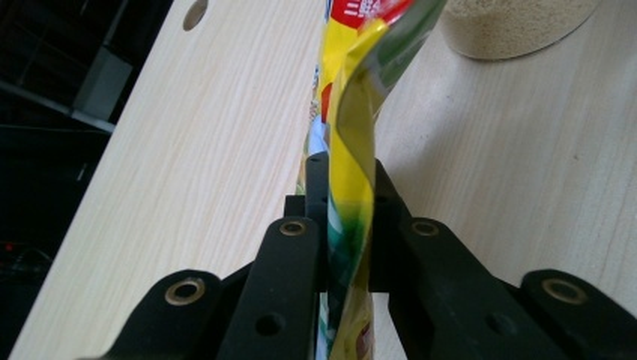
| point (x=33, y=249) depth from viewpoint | 151.8 cm |
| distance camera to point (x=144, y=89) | 43.2 cm |
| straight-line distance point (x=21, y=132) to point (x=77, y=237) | 142.9 cm |
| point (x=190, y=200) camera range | 29.9 cm |
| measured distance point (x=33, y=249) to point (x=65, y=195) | 30.7 cm |
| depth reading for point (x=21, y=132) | 140.9 cm |
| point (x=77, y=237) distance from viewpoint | 41.2 cm |
